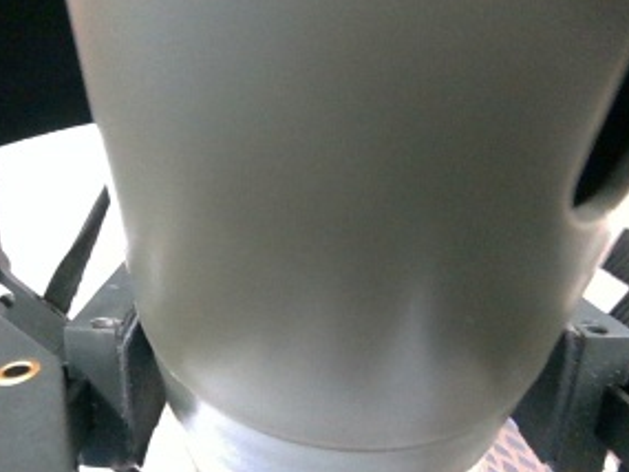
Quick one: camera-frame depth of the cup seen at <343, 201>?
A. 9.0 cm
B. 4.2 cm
B

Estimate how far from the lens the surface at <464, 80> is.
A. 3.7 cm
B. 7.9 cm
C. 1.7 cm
A

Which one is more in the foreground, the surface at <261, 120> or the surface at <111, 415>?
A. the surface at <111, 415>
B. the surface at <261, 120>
B

